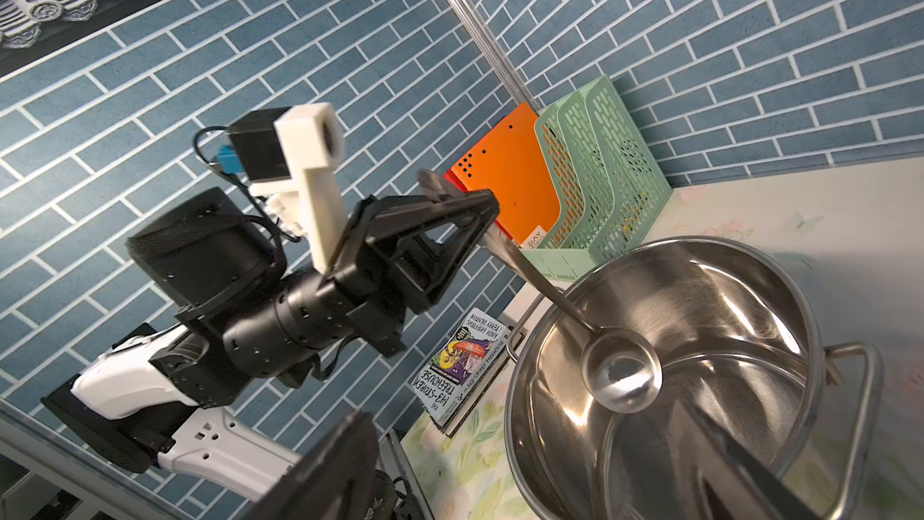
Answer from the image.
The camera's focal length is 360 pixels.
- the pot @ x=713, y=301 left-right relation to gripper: right
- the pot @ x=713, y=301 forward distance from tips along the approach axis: 9.8 inches
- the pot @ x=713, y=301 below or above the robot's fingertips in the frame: above
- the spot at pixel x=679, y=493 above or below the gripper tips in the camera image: below
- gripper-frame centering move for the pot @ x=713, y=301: right: 8.4 inches / down: 6.5 inches
